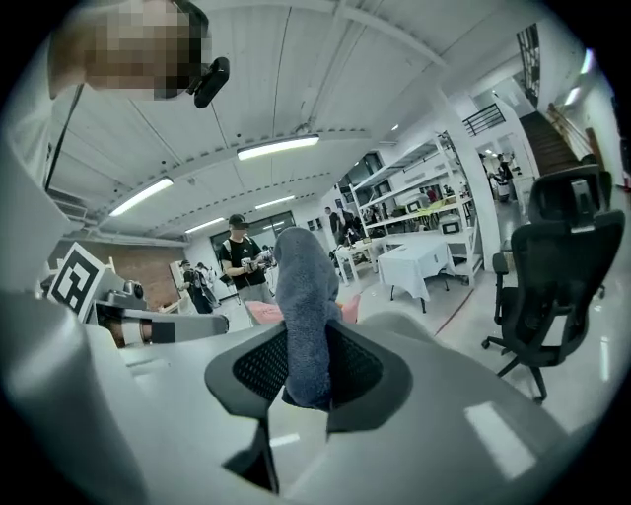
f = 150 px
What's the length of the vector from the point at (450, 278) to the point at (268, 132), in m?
The point at (450, 278) and the point at (268, 132) sit about 3.37 metres from each other.
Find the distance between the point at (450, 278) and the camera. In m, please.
The camera is separated from the point at (450, 278) by 1.63 metres.
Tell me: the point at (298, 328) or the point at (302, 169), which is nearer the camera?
Depth-wise, of the point at (298, 328) and the point at (302, 169), the nearer is the point at (298, 328).
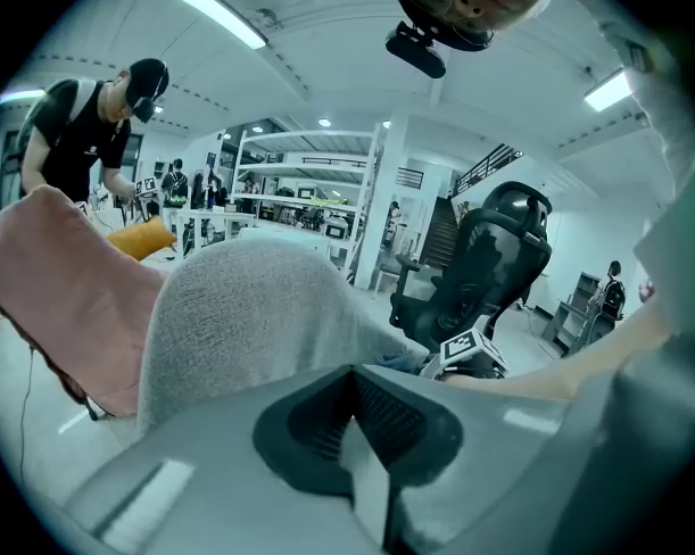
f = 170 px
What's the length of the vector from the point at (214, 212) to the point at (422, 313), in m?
The point at (214, 212) and the point at (422, 313) sit about 2.13 metres from each other.
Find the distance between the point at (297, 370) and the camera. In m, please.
The camera is separated from the point at (297, 370) by 0.28 metres.
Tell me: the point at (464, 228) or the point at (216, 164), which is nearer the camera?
Depth-wise, of the point at (464, 228) and the point at (216, 164), the nearer is the point at (464, 228).
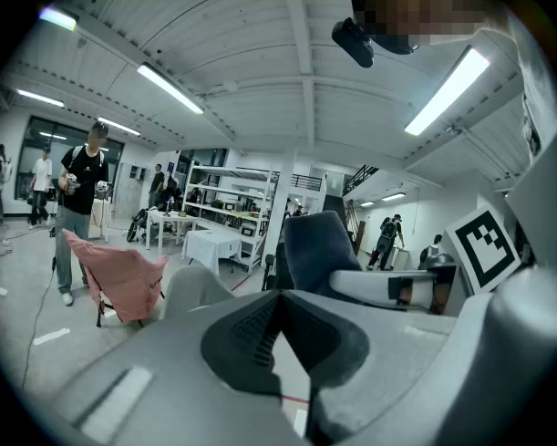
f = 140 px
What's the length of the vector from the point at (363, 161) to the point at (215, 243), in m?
The point at (363, 161) and the point at (215, 243) sit about 3.03 metres from each other.
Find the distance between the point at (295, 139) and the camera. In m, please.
The camera is separated from the point at (295, 139) by 2.65 metres.
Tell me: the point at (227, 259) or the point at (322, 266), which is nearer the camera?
Depth-wise, of the point at (227, 259) and the point at (322, 266), the nearer is the point at (322, 266).
